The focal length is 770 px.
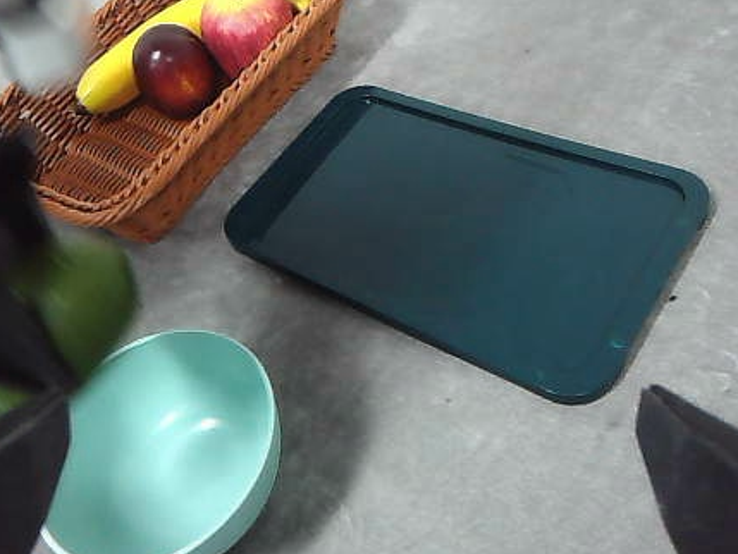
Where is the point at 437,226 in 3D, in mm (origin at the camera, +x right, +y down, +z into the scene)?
(42, -31, 472)

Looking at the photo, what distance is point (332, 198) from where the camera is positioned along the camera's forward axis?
0.506m

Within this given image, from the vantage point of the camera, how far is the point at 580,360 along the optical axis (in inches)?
15.59

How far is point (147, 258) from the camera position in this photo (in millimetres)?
515

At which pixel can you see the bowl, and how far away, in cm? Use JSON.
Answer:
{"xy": [169, 455], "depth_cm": 41.5}

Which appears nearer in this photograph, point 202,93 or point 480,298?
point 480,298

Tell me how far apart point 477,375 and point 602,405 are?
0.063 meters

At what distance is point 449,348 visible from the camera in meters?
0.414

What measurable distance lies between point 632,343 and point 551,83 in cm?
21.5

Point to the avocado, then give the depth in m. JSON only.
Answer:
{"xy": [83, 307], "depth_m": 0.293}

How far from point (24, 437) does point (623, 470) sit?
0.310m

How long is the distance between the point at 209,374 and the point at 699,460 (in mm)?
329

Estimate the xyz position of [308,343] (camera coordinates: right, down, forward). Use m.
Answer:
(-0.034, 0.038, 0.446)

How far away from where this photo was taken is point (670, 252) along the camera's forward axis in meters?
0.419

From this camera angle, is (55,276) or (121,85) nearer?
(55,276)

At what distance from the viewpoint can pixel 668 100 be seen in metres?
0.494

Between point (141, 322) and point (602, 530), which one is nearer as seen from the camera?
point (602, 530)

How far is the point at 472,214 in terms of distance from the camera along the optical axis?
0.471m

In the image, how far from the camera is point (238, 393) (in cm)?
40.6

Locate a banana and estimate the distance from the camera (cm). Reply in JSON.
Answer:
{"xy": [124, 66], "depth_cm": 56.9}
